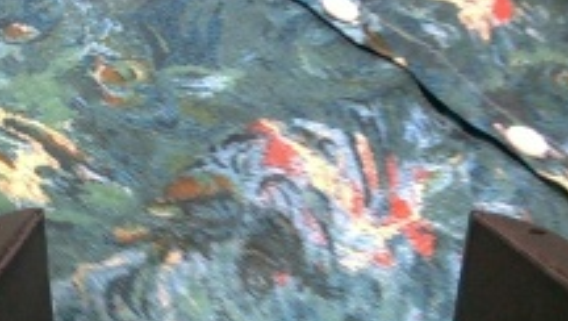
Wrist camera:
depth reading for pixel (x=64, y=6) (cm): 16.6
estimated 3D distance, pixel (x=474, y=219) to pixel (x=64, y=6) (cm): 13.0
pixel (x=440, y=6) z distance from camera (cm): 23.7
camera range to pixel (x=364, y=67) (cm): 19.7
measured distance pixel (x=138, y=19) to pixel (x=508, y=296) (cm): 13.1
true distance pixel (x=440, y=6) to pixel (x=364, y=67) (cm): 5.9
